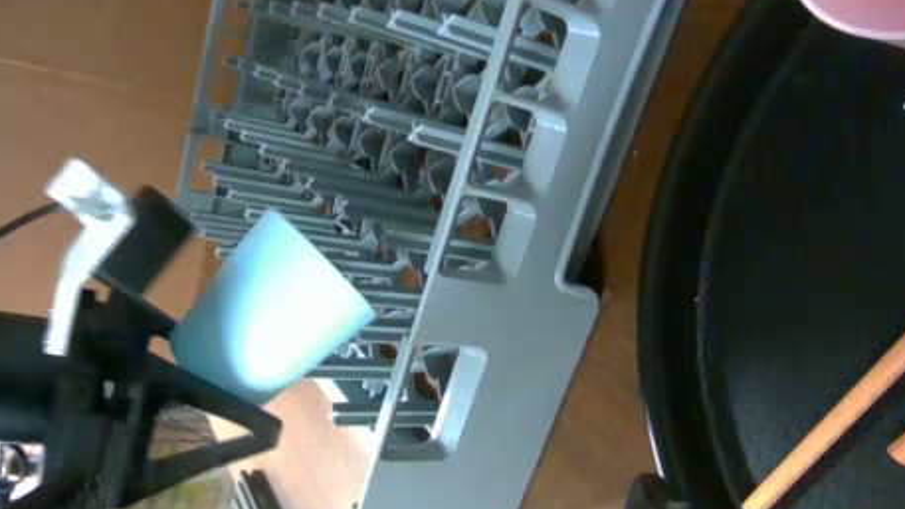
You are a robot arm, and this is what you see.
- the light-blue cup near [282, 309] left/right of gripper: Left.
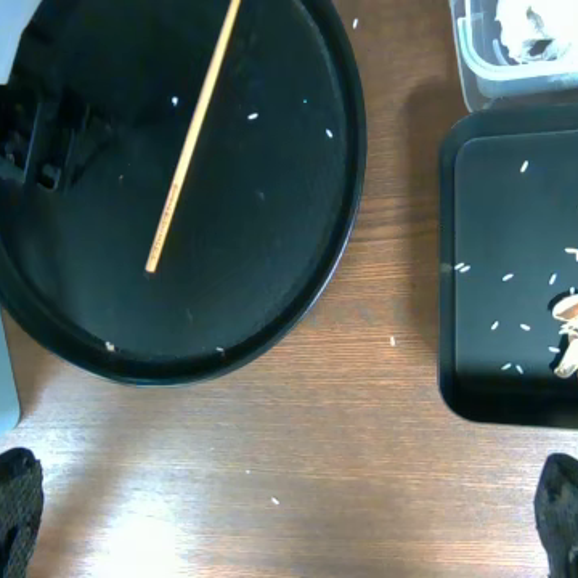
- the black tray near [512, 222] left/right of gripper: Right.
